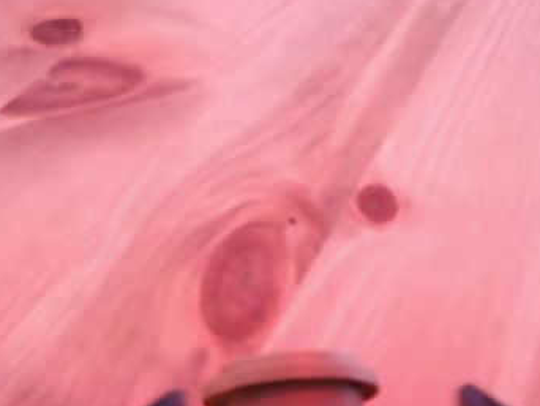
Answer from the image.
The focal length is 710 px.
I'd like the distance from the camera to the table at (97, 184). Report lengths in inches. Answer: It's 6.9 in away.
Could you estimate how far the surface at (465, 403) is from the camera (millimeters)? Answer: I'd say 118 mm.
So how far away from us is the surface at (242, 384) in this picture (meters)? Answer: The depth is 0.112 m.
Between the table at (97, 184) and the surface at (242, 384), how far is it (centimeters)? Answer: The distance is about 8.0 cm.
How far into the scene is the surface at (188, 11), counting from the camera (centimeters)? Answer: Maybe 22.8 cm.
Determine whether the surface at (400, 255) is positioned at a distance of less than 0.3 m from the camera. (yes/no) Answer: Yes
